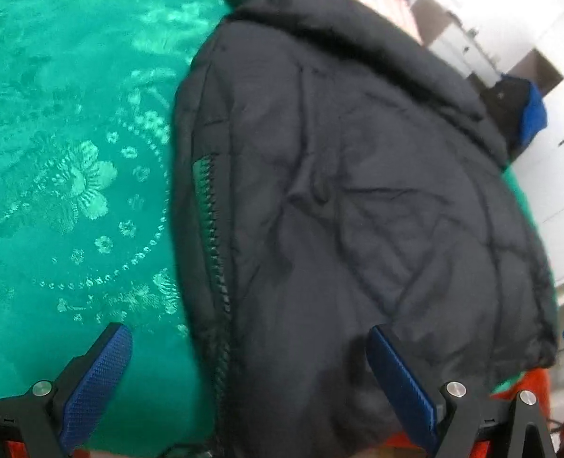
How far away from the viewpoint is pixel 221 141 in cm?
12.4

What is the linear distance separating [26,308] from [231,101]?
5.35 inches

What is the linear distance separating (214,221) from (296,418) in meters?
0.076

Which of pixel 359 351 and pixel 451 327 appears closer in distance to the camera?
pixel 359 351

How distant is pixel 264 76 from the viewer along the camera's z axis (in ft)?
0.493

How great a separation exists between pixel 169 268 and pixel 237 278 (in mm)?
42

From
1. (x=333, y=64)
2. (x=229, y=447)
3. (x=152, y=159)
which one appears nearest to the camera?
(x=229, y=447)

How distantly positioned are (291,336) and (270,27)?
234mm

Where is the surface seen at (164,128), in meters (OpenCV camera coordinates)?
(-0.064, -0.057, 0.148)

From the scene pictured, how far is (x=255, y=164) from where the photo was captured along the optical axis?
119 millimetres

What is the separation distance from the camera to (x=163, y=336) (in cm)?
10.6

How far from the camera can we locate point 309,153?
134 millimetres

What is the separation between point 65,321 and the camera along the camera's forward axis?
89 mm

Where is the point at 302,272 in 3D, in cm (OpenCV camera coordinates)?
(0.8, 1.5, 10.3)

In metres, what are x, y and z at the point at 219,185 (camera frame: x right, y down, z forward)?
(-0.024, -0.017, 0.112)

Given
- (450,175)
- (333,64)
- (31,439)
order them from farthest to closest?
(333,64), (450,175), (31,439)

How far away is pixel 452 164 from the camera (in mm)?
186

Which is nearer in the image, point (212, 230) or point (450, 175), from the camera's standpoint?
point (212, 230)

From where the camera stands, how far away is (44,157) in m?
0.108

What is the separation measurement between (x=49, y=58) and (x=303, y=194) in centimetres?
19.5

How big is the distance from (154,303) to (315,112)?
12.8 centimetres

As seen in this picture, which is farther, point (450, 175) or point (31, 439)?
point (450, 175)

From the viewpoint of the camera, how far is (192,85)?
5.76 inches
